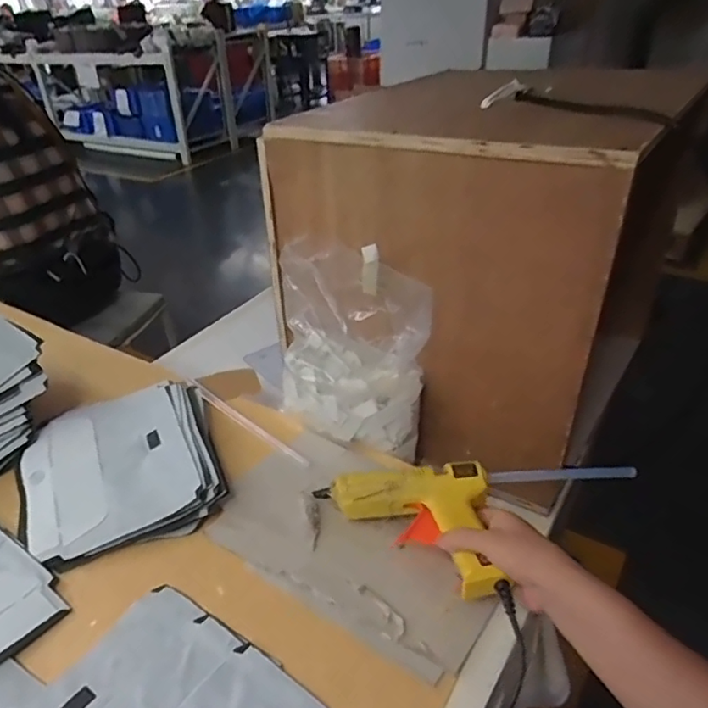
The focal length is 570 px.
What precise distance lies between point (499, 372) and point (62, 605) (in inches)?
20.44

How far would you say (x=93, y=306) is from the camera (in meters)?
1.41

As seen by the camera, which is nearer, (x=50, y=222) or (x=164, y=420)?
(x=164, y=420)

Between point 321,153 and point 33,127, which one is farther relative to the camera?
point 33,127

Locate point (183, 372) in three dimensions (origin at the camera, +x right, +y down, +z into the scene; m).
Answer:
(-0.313, 0.035, 1.019)

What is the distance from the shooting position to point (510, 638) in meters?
0.48

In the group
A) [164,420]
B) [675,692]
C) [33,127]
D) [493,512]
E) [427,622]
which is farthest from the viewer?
[33,127]

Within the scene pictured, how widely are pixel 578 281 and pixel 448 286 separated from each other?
13.0cm

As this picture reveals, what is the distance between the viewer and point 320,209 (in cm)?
67.2

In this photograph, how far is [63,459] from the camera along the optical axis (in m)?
0.66

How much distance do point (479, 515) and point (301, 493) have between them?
192 millimetres

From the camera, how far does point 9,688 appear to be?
451 millimetres

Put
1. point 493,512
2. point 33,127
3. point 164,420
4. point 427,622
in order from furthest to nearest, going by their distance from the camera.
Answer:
point 33,127 > point 164,420 > point 493,512 > point 427,622

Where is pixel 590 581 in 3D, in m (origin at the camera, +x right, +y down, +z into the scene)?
(0.192, 0.186, 0.464)

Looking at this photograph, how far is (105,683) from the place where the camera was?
1.509 feet

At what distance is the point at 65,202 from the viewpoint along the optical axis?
1282 millimetres

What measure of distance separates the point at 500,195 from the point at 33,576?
595 mm

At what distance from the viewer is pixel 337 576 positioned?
21.61 inches

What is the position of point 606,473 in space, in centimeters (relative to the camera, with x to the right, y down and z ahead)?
(28.0, 13.4, 64.5)

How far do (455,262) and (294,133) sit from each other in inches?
9.17

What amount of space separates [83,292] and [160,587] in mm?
968

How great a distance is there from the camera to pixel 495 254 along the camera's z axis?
0.59 metres

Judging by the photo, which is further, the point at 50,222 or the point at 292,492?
the point at 50,222
